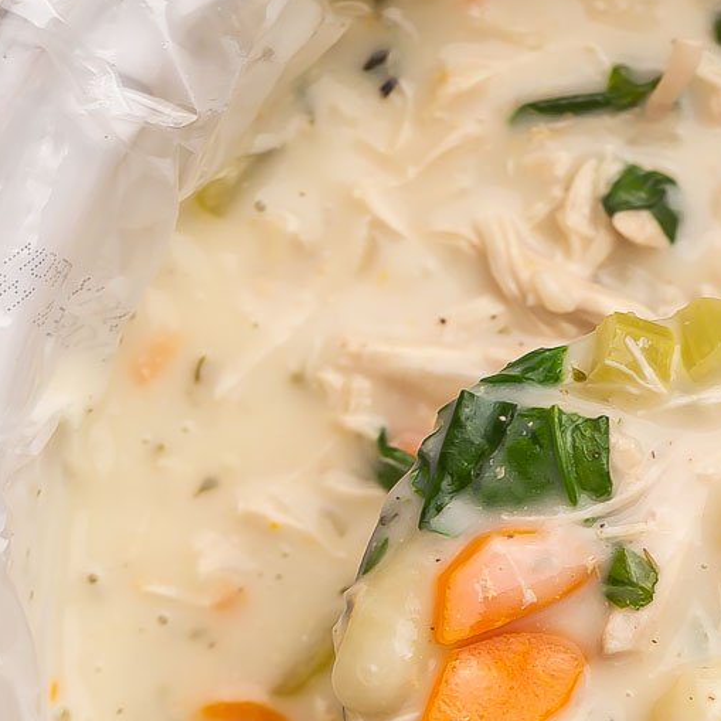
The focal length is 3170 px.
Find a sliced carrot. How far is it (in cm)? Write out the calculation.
Position in the image: (509, 580)
Edge pixels: (435, 618), (585, 541)
Apparent size = √((585 − 435)² + (618 − 541)²) = 169 px
Real size ≈ 2.1 cm
Depth = focal length × real size ÷ apparent size = 3170 × 2.1 ÷ 169 = 39.4 cm
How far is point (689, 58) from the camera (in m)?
0.45
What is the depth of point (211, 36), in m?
0.42
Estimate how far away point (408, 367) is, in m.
0.44
